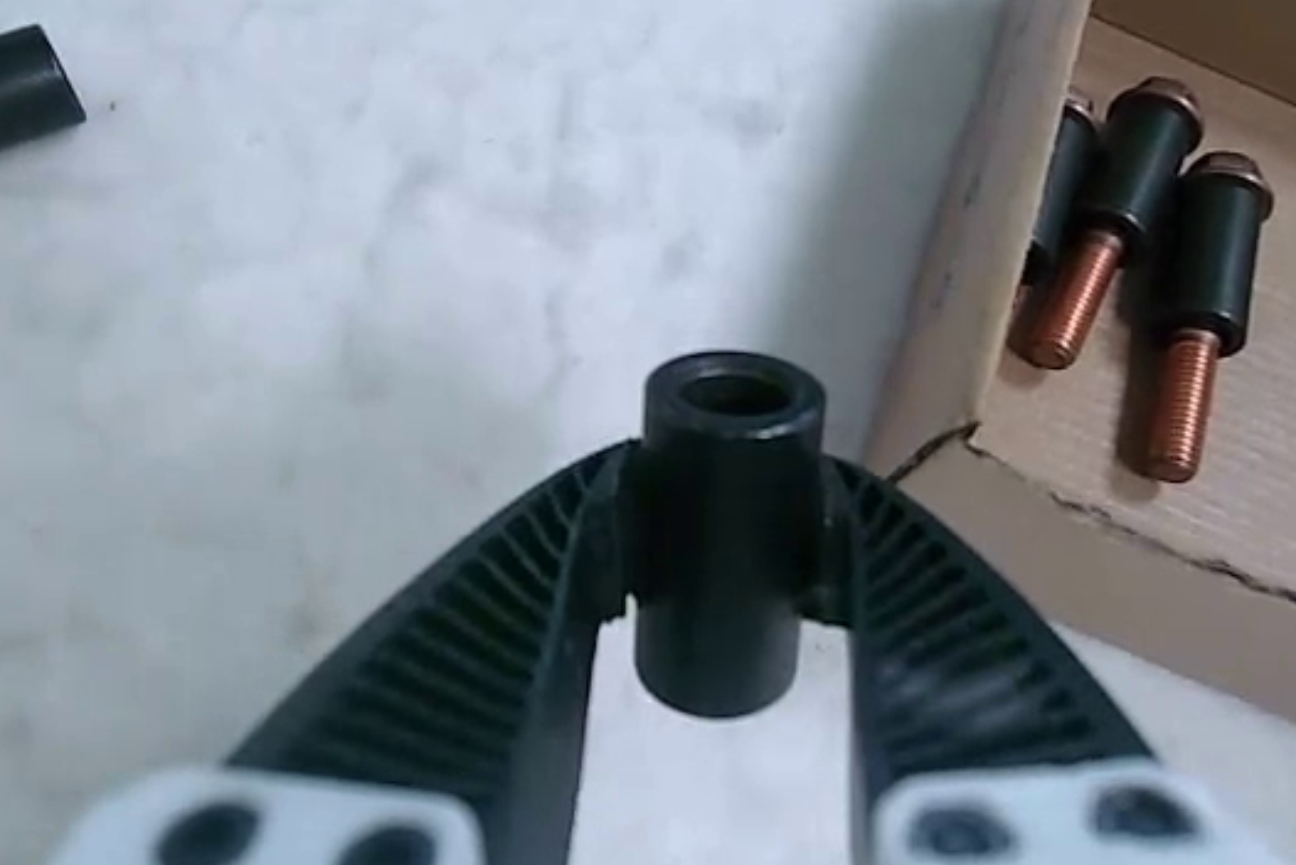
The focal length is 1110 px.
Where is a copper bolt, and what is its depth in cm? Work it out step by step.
Position in the image: (1183, 407)
Opposite edges: (1168, 482), (1196, 332)
Apparent span = sqrt((1196 - 1168)**2 + (482 - 332)**2) = 153 px
Actual span ~ 3.0 cm
Distance = focal length * actual span / apparent span = 1110 * 3.0 / 153 = 21.8 cm
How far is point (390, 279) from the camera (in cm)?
19.8
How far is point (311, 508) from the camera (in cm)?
17.6
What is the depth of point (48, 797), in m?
0.15
